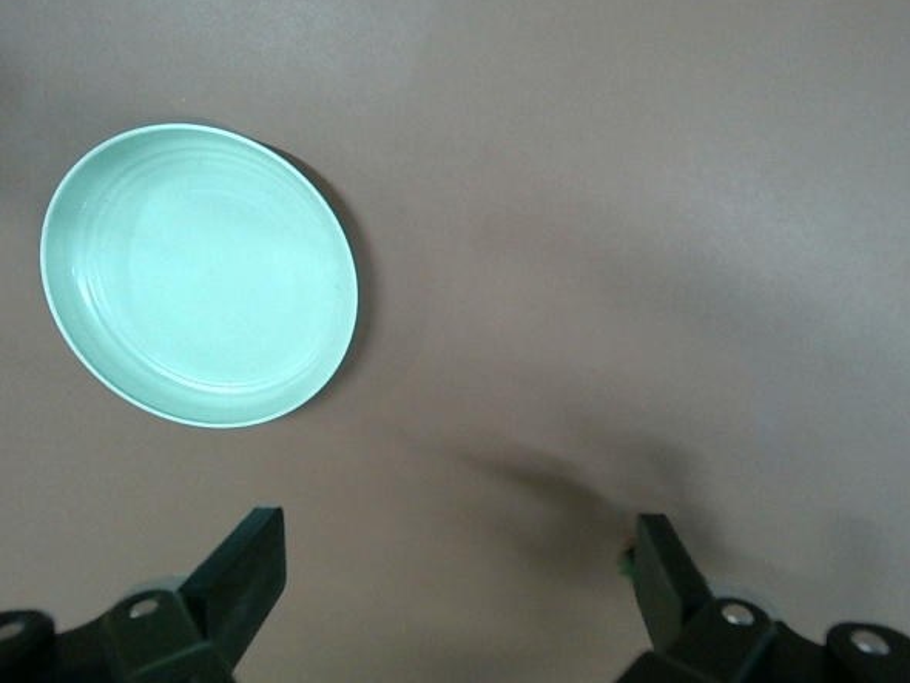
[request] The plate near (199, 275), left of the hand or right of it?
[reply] left
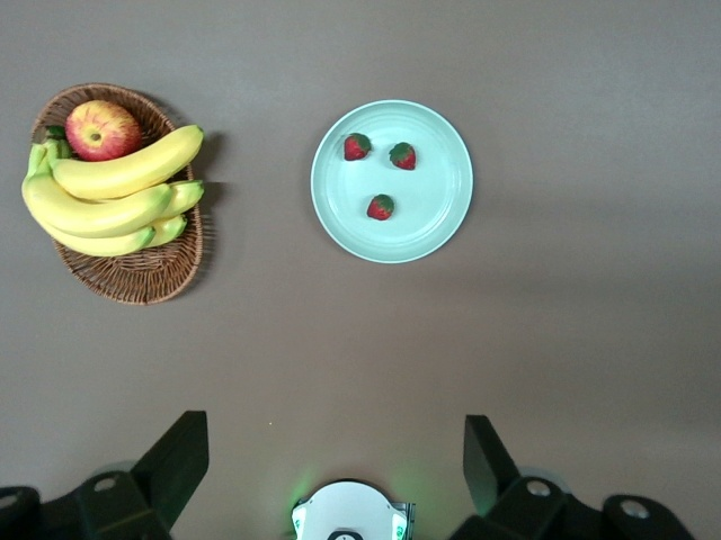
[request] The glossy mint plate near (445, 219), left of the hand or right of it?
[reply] right
